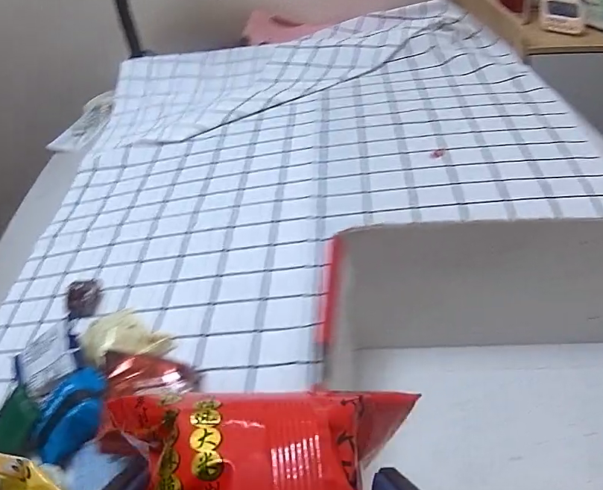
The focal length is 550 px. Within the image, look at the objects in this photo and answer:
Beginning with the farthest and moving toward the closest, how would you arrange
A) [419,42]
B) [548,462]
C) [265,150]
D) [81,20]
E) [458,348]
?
[81,20], [419,42], [265,150], [458,348], [548,462]

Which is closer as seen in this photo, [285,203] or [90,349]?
[90,349]

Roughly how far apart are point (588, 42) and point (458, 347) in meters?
0.71

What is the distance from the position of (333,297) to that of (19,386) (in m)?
0.28

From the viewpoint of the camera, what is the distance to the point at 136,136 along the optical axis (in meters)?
0.86

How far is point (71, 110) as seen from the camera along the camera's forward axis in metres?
1.18

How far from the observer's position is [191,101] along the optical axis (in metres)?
0.92

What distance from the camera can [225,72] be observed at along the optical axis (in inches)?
37.82

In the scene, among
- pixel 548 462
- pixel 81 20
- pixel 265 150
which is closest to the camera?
pixel 548 462

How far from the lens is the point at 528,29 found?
0.88 m

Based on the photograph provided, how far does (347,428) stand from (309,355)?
0.989ft

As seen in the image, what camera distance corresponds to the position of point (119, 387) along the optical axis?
35.8 cm

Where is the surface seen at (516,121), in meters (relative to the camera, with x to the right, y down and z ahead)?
(0.279, -0.169, 0.676)

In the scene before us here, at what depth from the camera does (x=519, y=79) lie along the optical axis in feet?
2.54

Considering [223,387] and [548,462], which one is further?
[223,387]

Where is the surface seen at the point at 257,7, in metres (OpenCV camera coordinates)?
(-0.084, -0.507, 1.101)

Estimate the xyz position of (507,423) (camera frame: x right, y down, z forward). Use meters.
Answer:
(0.142, 0.116, 0.344)

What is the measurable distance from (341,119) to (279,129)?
0.286ft

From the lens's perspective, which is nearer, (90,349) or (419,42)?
(90,349)

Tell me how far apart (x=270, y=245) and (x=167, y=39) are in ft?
2.53

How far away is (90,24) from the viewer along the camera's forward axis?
107.0cm

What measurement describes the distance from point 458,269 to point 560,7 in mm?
748

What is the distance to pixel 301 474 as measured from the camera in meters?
0.12
